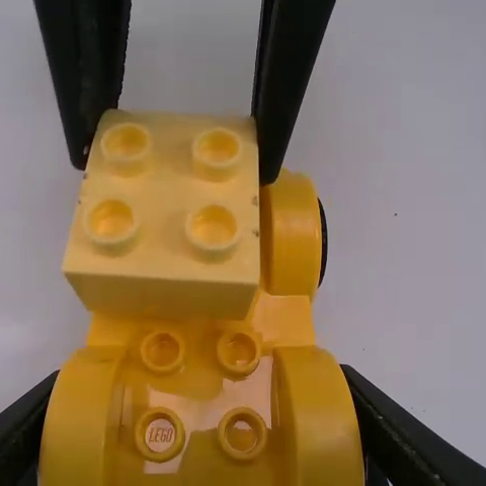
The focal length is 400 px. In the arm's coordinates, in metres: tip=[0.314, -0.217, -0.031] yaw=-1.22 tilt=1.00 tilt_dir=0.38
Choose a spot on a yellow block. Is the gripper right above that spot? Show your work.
Yellow block: at (164, 245)
Spot straight below the gripper: (201, 390)
Error right in the image ~ -0.004 m
Error up in the image ~ 0.016 m
Image right, in the arm's axes = (cos(yaw), sin(yaw)) = (cos(-1.22), sin(-1.22)) = (0.344, -0.939)
Image up, in the arm's axes = (-sin(yaw), cos(yaw)) = (0.939, 0.344)
Move = error right * image right + error up * image up = -0.004 * (0.344, -0.939) + 0.016 * (0.939, 0.344) = (0.014, 0.009) m
New position = tip + move = (0.314, -0.217) + (0.014, 0.009) = (0.328, -0.208) m
Length of the move = sqrt(0.014**2 + 0.009**2) = 0.017 m
Lined up (within 0.02 m)? 0.017 < 0.02, so yes
